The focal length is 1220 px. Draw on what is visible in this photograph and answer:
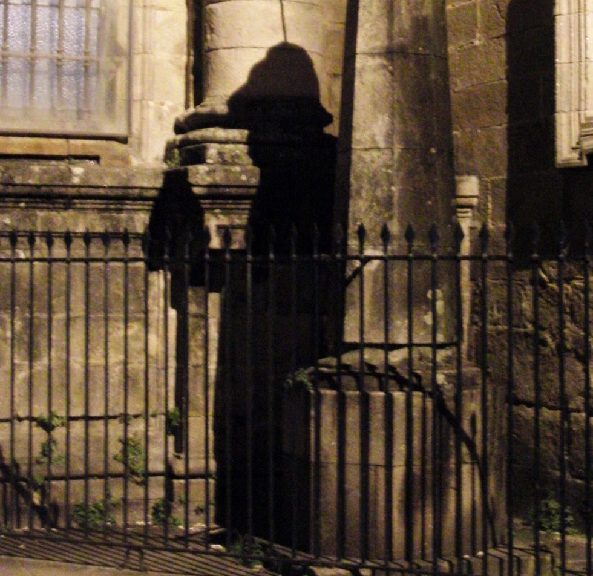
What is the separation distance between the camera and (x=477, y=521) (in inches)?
245

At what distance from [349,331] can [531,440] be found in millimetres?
1761

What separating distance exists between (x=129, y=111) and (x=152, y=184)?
0.76 m

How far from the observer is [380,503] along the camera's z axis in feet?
19.7

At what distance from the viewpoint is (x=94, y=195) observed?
7809 millimetres

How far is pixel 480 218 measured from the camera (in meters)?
7.95

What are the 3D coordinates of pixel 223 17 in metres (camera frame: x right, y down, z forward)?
(-0.49, -1.80, 8.09)

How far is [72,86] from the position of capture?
27.1ft

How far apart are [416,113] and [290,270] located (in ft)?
6.72

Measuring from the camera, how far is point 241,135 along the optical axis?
782cm

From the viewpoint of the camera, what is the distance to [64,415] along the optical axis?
7672mm

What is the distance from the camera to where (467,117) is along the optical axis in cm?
811

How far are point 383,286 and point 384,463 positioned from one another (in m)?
0.92

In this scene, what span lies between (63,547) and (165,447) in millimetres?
787

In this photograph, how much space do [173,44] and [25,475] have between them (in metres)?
3.14

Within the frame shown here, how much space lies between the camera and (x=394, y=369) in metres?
6.20

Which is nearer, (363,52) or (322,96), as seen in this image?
(363,52)

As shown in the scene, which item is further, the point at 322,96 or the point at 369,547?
the point at 322,96

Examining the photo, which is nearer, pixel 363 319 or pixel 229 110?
pixel 363 319

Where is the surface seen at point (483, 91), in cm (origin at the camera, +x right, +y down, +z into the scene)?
(123, -129, 799)

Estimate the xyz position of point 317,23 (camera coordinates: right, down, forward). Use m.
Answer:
(0.14, -1.82, 8.35)
